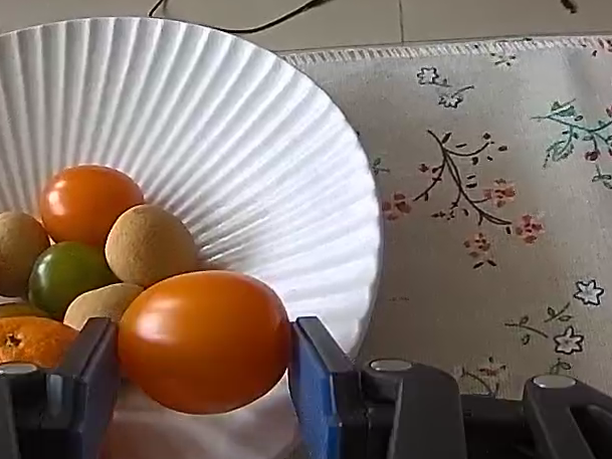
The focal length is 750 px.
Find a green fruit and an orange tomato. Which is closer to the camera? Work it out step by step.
Green fruit: at (70, 269), depth ≈ 21.0 cm
Orange tomato: at (205, 341), depth ≈ 12.7 cm
Depths: 12.7 < 21.0
Closer to the camera: orange tomato
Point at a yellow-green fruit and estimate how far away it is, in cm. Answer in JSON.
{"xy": [9, 247], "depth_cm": 22.1}
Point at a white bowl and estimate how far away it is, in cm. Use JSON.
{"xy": [227, 138], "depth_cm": 24.4}
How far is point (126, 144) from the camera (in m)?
0.262
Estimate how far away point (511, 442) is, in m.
0.083
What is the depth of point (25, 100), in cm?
27.5
